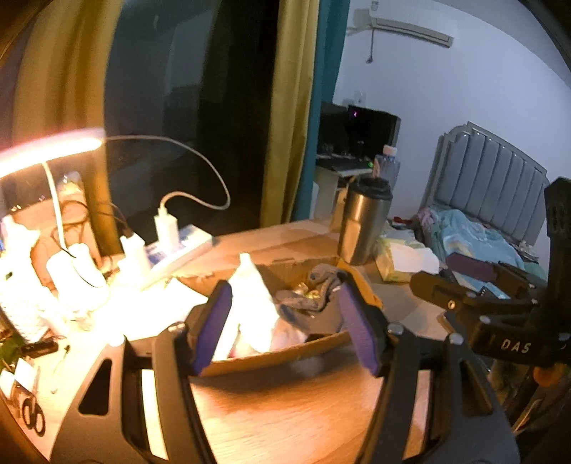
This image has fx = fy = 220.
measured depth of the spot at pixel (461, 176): 1435 millimeters
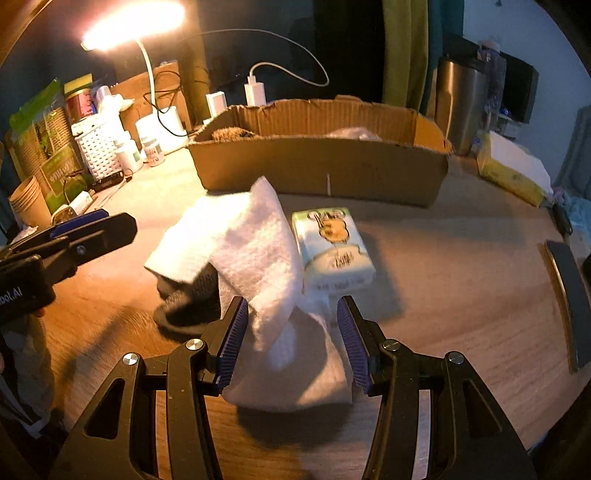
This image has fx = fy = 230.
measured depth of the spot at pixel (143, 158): 342 millimeters
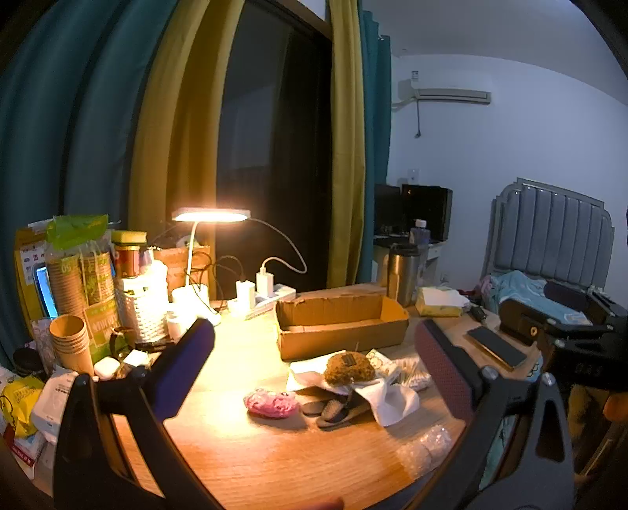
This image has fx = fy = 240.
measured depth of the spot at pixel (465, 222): 1892 millimeters
